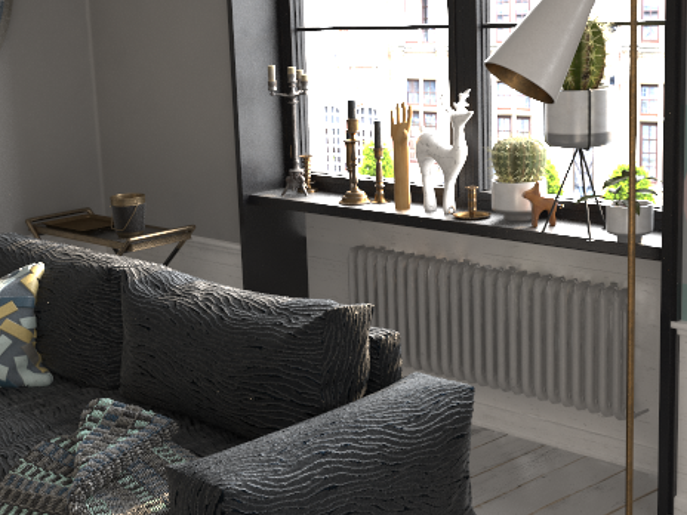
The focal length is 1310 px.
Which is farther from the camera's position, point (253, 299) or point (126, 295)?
point (126, 295)

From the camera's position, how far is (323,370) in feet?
10.8

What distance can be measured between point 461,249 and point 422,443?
1622 mm

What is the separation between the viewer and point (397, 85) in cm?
4605

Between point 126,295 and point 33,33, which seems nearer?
point 126,295

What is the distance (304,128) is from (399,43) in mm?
41251

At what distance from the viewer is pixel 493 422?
467 centimetres

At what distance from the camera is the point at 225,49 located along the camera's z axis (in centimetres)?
491

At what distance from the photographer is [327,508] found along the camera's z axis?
2874 mm

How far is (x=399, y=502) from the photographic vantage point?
3046mm

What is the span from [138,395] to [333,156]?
149 feet

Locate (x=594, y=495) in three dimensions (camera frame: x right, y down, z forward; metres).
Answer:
(0.75, 0.72, 4.08)

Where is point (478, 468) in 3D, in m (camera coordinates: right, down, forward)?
(0.43, 0.68, 4.31)

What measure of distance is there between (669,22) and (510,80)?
3.18 feet

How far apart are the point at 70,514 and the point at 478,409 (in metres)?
2.07

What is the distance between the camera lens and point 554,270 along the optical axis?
4388 mm

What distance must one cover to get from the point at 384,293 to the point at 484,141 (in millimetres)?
728

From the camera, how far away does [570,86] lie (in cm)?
386

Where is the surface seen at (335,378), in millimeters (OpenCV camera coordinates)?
(-22, 302, 3291)

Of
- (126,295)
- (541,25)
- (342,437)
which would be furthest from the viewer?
(126,295)

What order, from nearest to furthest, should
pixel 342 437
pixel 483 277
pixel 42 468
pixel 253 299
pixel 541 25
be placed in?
1. pixel 541 25
2. pixel 342 437
3. pixel 42 468
4. pixel 253 299
5. pixel 483 277

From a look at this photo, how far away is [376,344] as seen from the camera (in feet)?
11.1

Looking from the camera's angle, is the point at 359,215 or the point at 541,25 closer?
the point at 541,25
